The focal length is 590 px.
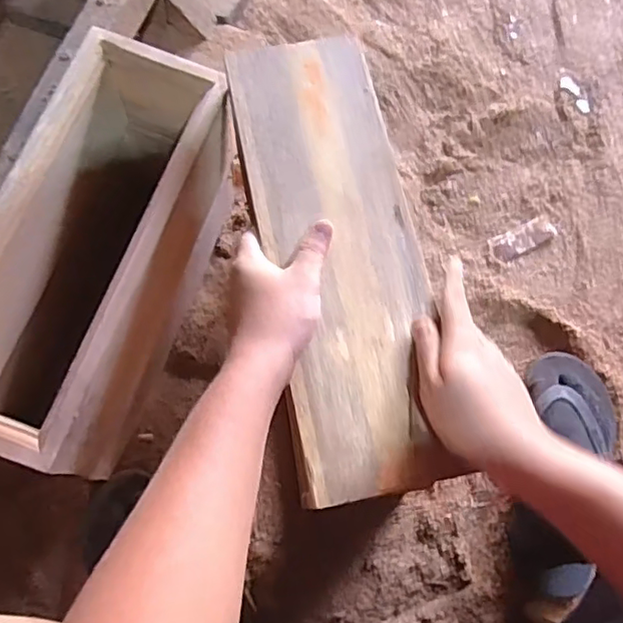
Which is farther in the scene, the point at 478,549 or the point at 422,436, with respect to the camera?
the point at 478,549

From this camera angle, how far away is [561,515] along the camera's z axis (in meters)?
0.351

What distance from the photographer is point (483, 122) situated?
2.760 feet

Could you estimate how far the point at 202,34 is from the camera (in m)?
0.808

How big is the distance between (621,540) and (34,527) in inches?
22.57

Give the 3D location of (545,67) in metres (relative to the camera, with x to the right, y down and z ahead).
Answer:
(0.353, -0.368, 0.886)

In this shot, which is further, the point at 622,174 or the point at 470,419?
the point at 622,174

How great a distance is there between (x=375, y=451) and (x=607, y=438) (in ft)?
1.358

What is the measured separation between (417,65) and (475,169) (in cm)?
18.1

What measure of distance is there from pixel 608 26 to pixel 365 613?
0.919 metres

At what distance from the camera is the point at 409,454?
0.424 metres

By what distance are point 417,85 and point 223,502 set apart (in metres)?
0.714

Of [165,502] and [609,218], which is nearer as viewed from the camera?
[165,502]

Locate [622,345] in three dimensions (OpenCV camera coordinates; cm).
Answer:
(41.1, 4.4, 77.7)

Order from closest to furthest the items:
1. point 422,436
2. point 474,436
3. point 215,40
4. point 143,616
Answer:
point 143,616 → point 474,436 → point 422,436 → point 215,40

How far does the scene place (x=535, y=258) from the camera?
2.643 ft

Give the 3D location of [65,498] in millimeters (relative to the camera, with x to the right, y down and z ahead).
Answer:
(-274, 208, 655)

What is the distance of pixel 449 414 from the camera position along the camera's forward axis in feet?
1.300

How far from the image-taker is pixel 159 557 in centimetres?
30.2

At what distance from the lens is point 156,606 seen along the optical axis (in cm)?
28.6

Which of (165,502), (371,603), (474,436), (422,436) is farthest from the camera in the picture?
(371,603)

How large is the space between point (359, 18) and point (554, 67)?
0.304 metres

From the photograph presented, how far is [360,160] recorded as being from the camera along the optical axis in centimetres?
49.4
